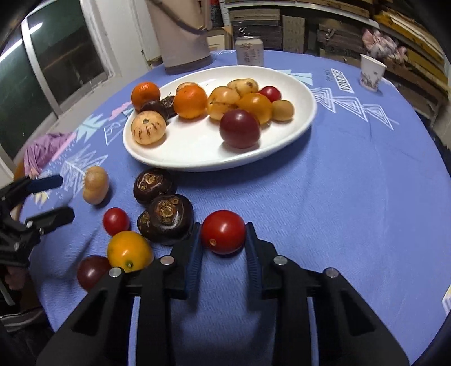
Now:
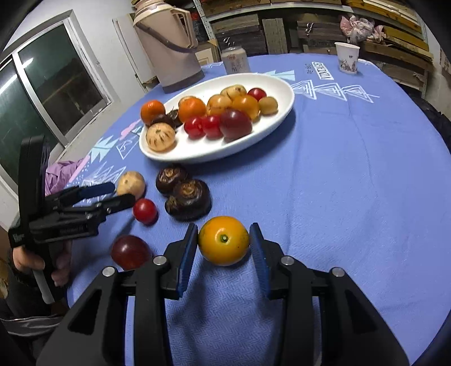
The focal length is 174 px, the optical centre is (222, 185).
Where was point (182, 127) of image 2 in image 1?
[175, 119]
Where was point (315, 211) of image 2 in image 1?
[320, 259]
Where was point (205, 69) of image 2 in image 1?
[215, 55]
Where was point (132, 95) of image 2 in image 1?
[134, 71]
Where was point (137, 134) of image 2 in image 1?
[127, 117]
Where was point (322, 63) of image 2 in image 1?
[342, 72]
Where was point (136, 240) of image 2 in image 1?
[104, 262]
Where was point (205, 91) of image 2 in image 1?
[210, 80]
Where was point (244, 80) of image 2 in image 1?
[257, 74]
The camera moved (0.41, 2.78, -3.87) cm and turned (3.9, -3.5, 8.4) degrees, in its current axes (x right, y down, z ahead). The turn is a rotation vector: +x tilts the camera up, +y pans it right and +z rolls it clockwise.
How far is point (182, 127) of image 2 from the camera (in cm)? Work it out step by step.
In image 1: (175, 119)
Lens distortion: too large to triangulate
Depth by eye ≈ 28.2 cm
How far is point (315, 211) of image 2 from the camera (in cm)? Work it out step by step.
In image 1: (320, 259)
Lens distortion: too large to triangulate
Depth by eye ≈ 13.5 cm
